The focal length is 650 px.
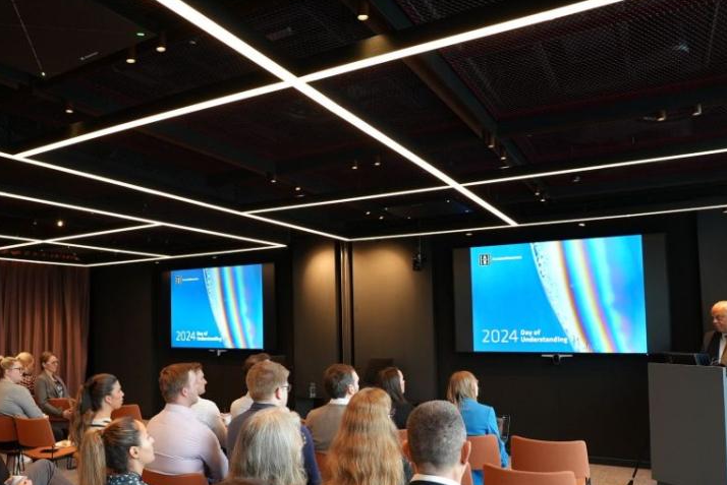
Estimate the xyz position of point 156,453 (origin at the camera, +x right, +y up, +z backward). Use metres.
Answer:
(-1.20, -1.23, -3.58)

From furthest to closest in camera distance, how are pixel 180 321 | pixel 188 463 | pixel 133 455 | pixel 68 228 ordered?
pixel 180 321
pixel 68 228
pixel 188 463
pixel 133 455

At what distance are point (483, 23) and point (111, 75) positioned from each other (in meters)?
2.34

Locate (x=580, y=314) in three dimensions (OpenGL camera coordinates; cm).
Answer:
(252, -87, -816)

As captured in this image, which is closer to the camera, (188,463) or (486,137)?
(188,463)

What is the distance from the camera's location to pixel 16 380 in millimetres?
6114

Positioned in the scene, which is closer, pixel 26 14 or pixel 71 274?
pixel 26 14

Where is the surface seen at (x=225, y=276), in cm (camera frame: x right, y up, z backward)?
(-232, -56, -1069)

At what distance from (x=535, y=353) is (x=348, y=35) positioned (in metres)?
5.85

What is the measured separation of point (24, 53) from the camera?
3.19m

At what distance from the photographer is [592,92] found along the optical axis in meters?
4.78

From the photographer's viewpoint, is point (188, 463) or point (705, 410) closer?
point (188, 463)

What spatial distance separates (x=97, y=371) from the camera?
40.0ft

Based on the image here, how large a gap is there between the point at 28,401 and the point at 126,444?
4.08 metres

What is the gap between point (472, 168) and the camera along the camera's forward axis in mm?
6834

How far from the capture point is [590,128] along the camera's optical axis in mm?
5759

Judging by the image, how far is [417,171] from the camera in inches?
250

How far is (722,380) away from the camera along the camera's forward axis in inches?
222

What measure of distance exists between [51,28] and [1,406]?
4.30 m

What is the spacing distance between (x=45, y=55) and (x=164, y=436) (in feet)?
7.14

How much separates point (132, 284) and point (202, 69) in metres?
8.81

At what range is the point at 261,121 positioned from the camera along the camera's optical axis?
16.5 ft

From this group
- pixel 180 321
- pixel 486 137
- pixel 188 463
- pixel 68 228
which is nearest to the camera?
pixel 188 463
